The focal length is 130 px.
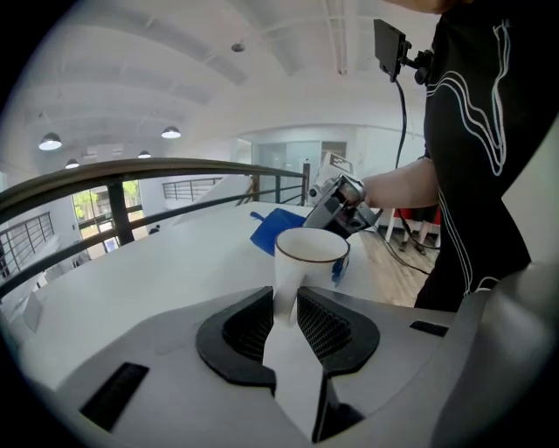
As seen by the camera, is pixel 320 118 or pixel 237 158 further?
pixel 237 158

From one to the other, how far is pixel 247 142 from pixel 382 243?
566.4 centimetres

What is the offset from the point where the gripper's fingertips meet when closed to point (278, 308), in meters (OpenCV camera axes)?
(-0.013, 0.019, -0.009)

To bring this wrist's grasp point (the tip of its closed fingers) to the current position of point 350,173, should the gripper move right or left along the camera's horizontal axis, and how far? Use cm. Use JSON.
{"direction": "right", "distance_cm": 11.7}

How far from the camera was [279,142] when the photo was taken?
497.9 cm

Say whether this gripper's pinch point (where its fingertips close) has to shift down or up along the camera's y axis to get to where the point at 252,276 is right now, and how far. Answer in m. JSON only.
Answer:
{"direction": "down", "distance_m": 0.045}

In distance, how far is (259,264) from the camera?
0.27 m

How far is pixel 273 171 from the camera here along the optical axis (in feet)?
4.70

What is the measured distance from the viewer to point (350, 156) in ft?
14.22

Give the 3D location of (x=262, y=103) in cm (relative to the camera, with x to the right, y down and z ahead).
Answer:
(-57.2, -325.7, 284.1)

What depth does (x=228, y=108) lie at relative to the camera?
10.293ft

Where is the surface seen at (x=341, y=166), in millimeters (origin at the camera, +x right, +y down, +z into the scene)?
(110, -109, 229)

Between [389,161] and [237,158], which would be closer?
[389,161]

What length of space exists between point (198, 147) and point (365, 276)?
5.88m

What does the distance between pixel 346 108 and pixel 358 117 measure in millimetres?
347

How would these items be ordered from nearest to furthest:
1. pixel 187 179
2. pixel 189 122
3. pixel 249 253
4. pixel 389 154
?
pixel 249 253 → pixel 389 154 → pixel 189 122 → pixel 187 179

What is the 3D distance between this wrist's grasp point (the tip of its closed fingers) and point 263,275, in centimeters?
14.3

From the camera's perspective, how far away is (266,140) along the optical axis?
4929 millimetres

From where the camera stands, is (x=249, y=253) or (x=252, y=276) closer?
(x=252, y=276)

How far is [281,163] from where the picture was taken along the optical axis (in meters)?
5.27

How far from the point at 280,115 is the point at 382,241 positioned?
148.63 inches

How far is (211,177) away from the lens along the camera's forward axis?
14.655 feet

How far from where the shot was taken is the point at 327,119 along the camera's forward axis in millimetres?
2543

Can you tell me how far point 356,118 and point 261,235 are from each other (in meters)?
3.63

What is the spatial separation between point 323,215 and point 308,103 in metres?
3.76

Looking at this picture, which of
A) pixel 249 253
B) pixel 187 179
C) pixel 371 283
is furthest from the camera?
pixel 187 179

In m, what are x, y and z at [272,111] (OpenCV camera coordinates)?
(-0.302, -2.946, 2.859)
